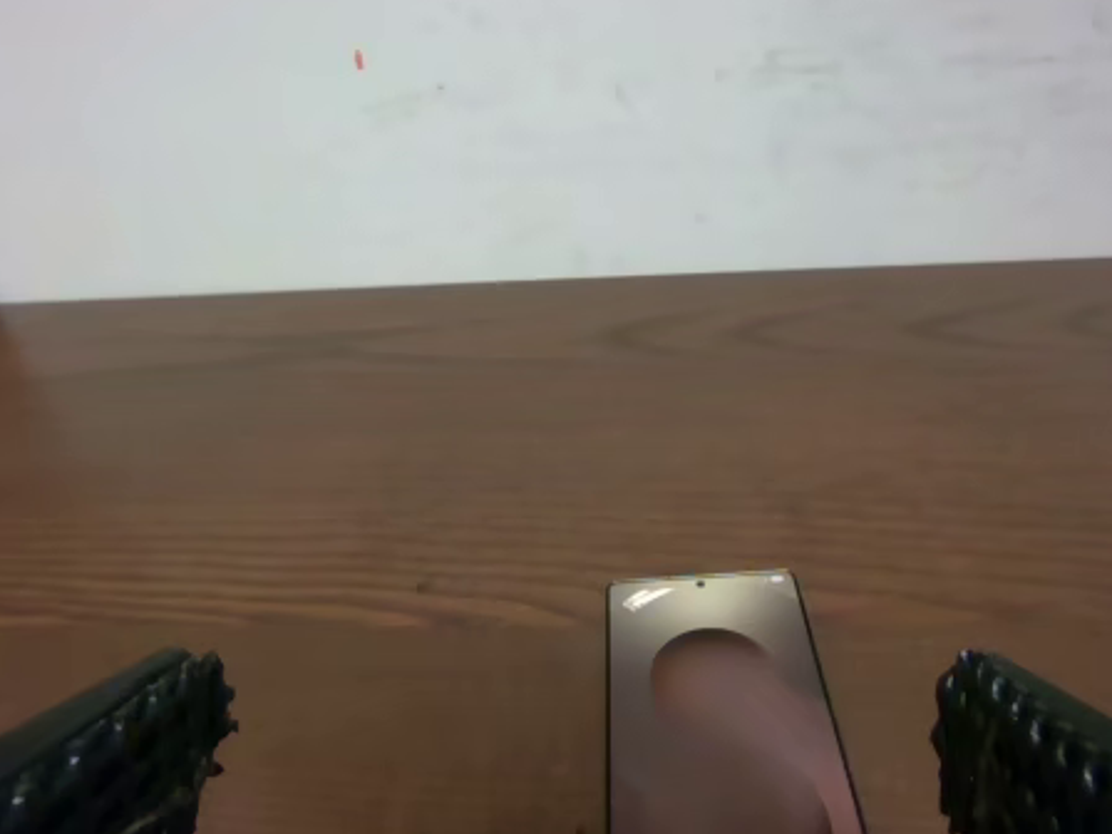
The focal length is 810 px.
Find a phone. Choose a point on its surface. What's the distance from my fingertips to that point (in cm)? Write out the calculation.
Where the fingertips would meet: at (574, 695), depth ~ 9.5 cm
Phone: at (728, 755), depth ~ 26.7 cm
Ahead = object depth - fingertip depth = 26.7 - 9.5 = 17.2 cm
Right of the fingertips ~ 5.0 cm
Down from the fingertips ~ 8.1 cm
Total distance = sqrt(ahead**2 + right**2 + down**2) = sqrt(17.2**2 + 5.0**2 + 8.1**2) = 19.7 cm
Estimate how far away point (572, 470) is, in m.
0.41
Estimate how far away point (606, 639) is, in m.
0.31
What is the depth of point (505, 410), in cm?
45.7
